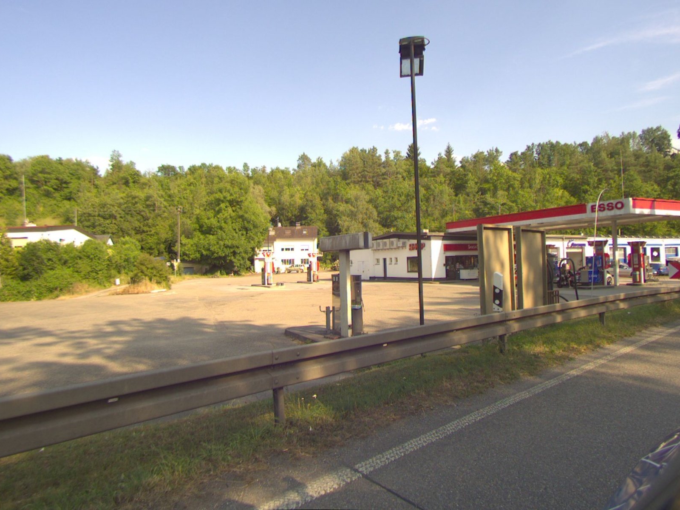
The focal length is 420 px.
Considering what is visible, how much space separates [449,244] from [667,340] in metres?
31.7

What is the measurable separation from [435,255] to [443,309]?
72.4ft

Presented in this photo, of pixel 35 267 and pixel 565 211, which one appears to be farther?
pixel 35 267

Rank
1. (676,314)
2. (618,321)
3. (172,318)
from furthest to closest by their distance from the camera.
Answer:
(172,318) → (676,314) → (618,321)

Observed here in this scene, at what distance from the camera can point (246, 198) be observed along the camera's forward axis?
2679 inches

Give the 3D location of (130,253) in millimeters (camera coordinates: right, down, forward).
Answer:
(-29781, -288, 58317)

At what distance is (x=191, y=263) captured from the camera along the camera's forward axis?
73.8 metres

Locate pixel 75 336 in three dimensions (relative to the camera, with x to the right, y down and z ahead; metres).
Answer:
(-7.43, 2.21, 11.46)

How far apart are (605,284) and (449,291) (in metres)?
11.1

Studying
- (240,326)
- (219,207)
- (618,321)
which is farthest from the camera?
(219,207)

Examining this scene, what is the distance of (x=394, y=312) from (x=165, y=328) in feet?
26.6

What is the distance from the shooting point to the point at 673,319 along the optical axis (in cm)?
990

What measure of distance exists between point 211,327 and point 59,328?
493 centimetres

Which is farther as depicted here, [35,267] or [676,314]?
[35,267]

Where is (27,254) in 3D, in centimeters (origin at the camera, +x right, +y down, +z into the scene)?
(-2865, -4, 3713)

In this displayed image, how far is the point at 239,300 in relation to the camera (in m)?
22.5

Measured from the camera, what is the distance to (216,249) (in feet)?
213

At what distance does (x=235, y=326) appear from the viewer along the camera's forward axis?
42.8 ft

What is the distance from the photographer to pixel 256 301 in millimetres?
22014

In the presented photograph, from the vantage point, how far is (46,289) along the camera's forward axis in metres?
36.9

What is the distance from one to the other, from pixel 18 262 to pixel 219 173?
110 feet

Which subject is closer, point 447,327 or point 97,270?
point 447,327

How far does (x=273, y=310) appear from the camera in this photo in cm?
1756
